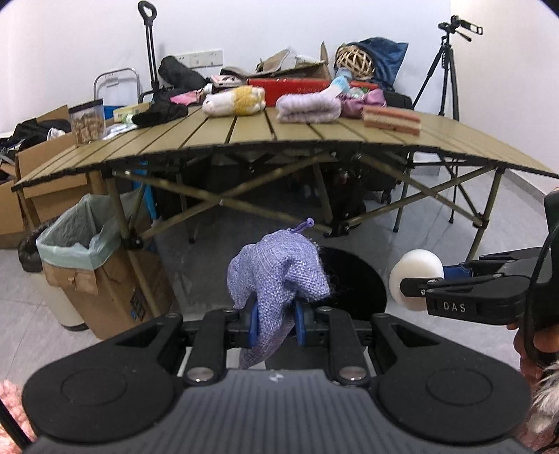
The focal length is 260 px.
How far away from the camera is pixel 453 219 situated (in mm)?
1057

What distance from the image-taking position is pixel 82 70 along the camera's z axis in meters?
0.95

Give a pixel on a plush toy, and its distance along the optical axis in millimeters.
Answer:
[233, 100], 447 millimeters

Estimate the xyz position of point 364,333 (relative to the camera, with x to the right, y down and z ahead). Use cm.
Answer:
(3.2, 3.7, 8.8)

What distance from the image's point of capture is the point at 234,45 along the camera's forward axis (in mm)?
1071

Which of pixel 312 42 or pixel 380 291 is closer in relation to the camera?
pixel 380 291

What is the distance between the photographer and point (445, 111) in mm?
1315

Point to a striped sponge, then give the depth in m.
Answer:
[391,119], 0.374 m

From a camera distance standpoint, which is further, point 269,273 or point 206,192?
point 206,192

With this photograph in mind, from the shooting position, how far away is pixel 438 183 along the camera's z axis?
144.3 centimetres

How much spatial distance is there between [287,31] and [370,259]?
1179 mm

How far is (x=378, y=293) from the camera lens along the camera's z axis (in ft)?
1.34

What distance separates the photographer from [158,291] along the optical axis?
629 mm

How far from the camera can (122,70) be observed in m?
1.02

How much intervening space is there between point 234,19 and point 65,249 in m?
1.29

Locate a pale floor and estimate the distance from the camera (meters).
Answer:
(402, 241), 0.957 meters

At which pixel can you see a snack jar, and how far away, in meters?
[87, 122], 0.408 meters

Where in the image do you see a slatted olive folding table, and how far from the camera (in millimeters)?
(245, 136), 321 millimeters

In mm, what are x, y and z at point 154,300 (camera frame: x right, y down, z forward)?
(-291, 157, 553)

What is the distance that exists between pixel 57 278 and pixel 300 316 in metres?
0.56

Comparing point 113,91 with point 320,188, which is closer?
point 320,188

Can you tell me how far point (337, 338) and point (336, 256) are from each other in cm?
41.7

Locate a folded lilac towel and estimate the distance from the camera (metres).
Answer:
(309,109), 0.373 metres
